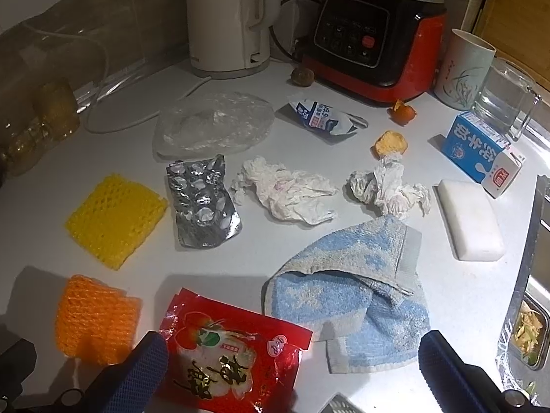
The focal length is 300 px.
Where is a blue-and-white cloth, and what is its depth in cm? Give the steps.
Location: (351, 287)
Edges: (338, 230), (352, 371)
Apparent size = sqrt((352 - 338)**2 + (371 - 230)**2) = 142 px
Physical size ~ 11.9 cm
Distance = focal length * physical size / apparent size = 300 * 11.9 / 142 = 25.1 cm
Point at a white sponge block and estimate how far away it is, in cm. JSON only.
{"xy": [471, 221], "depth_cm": 28.5}
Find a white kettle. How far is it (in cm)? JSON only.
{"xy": [248, 14], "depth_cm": 35.9}
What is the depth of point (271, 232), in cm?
28.8
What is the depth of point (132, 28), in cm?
38.2
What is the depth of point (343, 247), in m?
0.256
